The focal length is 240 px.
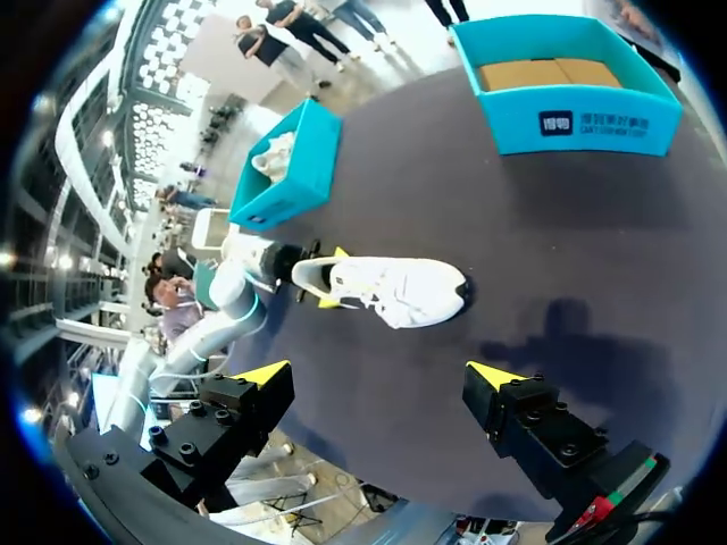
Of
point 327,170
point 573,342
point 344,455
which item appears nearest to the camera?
point 573,342

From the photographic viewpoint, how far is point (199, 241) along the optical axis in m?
1.869

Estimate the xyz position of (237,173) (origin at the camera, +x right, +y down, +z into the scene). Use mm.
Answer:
(-2610, -1960, 3544)

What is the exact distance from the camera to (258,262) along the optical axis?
485 mm

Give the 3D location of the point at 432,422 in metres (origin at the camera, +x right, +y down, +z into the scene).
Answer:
(0.088, 0.238, 0.338)

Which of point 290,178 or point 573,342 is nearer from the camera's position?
point 573,342

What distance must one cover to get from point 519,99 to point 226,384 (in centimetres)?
38.4

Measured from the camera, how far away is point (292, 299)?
595 mm

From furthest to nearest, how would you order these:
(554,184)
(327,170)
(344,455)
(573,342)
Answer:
(327,170) → (344,455) → (554,184) → (573,342)

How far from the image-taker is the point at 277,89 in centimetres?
376.2

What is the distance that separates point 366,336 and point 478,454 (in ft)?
0.978

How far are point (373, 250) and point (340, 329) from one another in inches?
6.93

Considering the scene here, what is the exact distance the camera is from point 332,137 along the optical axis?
0.582 metres

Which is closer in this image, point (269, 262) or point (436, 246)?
point (436, 246)

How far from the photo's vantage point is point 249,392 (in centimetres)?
6.4

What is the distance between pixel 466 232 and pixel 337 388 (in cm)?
39.6

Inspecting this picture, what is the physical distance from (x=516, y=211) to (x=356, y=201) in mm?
336

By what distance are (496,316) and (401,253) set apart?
7.77 inches

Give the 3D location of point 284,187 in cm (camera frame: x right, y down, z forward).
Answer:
(-22.0, -21.2, 49.6)

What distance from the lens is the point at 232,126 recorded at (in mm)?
4565

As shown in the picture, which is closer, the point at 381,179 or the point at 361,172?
the point at 381,179

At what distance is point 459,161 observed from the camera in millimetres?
380

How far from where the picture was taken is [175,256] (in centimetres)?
283.9
